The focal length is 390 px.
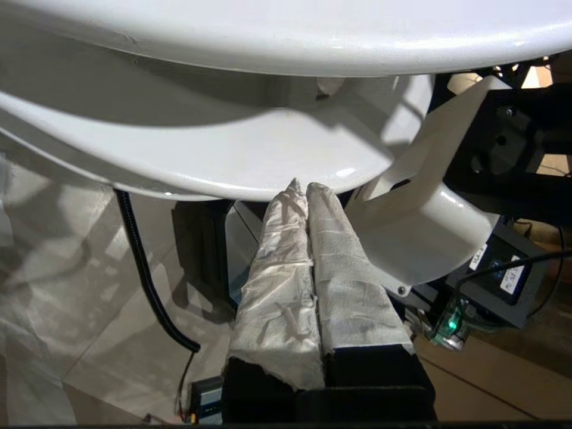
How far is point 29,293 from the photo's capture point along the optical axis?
685mm

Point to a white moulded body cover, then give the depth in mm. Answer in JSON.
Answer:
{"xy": [421, 226], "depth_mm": 509}

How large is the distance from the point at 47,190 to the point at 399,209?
1.977 feet

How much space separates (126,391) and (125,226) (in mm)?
363

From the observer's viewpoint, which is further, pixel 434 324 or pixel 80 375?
pixel 80 375

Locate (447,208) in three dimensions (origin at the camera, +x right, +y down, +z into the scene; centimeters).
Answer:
(19.5, -0.8, 48.4)

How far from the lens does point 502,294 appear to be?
0.523m

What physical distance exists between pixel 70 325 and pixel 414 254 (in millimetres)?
650

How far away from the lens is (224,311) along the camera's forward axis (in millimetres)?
926

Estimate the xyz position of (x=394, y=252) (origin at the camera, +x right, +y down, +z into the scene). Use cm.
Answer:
(15.4, 5.5, 56.6)

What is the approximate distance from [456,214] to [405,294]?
0.542 ft

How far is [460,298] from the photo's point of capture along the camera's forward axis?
0.544 m

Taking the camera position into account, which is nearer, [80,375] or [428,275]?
[428,275]

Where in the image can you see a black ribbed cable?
(146, 280)

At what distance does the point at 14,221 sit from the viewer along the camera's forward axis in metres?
0.658

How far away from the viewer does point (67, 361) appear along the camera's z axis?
74.0 cm

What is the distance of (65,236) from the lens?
27.35 inches

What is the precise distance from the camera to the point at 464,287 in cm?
53.0
